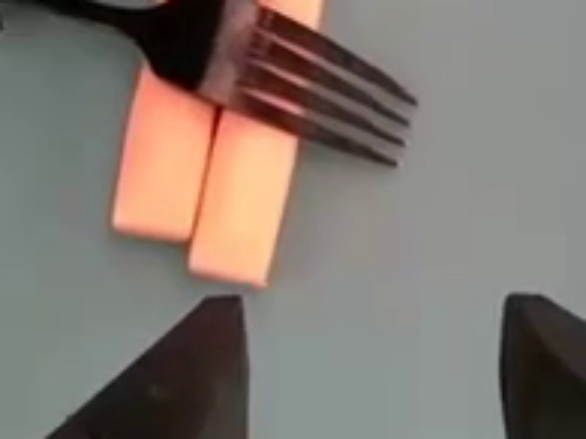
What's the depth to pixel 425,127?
239 mm

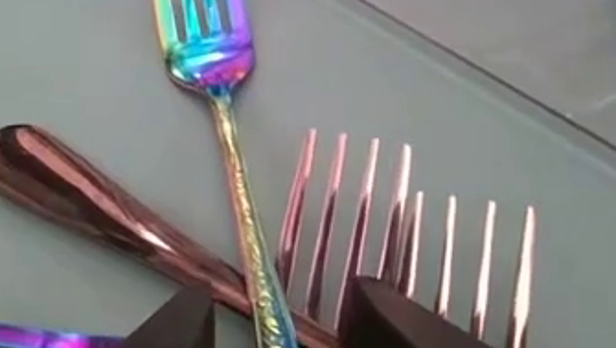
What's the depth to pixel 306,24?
162 mm

